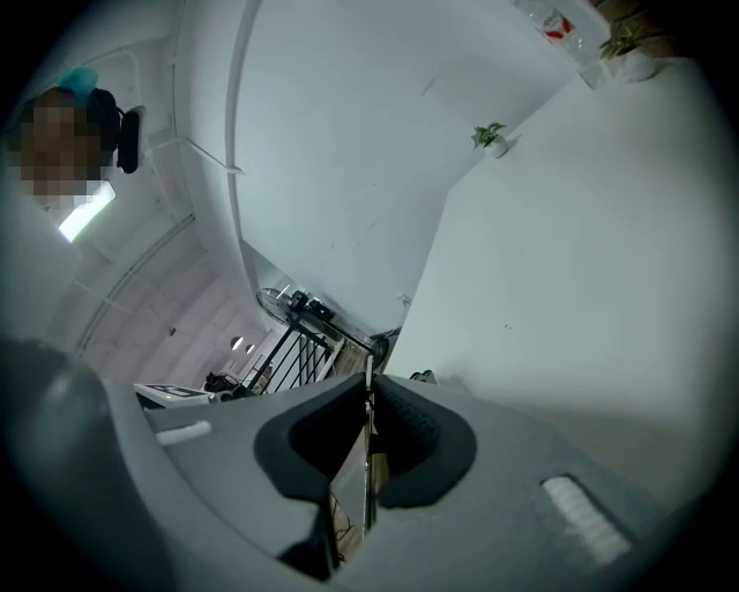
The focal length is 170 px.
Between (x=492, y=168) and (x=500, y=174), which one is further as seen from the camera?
(x=492, y=168)

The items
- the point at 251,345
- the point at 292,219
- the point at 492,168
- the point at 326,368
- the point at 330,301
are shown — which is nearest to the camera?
the point at 492,168

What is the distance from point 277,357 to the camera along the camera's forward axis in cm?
271.8

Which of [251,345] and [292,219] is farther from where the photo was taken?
[251,345]

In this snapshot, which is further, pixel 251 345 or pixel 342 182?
pixel 251 345

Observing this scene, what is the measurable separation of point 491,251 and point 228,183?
1804mm

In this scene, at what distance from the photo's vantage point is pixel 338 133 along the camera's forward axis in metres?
0.627

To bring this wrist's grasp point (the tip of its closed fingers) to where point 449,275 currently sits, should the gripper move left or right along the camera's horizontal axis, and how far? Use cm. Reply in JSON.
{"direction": "right", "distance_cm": 11.5}

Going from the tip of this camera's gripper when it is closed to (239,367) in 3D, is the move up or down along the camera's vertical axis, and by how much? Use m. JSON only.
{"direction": "down", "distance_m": 2.498}

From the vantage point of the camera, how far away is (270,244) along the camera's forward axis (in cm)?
157.3

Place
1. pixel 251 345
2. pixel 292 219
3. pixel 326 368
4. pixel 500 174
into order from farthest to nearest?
pixel 251 345, pixel 326 368, pixel 292 219, pixel 500 174

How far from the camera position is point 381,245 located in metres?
1.029

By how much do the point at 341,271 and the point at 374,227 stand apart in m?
0.553

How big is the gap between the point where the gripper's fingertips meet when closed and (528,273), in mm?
152

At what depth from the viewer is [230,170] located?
96.5cm

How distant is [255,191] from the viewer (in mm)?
1108

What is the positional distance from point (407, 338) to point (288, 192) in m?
1.214

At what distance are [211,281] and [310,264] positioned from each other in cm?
382.8

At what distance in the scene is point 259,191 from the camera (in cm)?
109.4

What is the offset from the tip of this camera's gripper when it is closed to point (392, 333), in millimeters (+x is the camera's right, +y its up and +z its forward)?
(230, -390, 1685)

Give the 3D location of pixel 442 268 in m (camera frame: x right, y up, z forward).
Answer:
(0.111, 0.034, 0.257)

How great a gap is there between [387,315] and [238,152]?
5.860 ft

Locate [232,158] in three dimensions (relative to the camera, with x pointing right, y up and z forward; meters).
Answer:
(-1.042, 0.999, 0.921)

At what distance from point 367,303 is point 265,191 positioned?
1.243 meters

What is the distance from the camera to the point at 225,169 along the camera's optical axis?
3.131 ft

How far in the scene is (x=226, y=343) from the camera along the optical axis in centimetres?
431.3

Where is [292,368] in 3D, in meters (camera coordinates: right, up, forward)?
(-1.366, -1.349, 2.769)
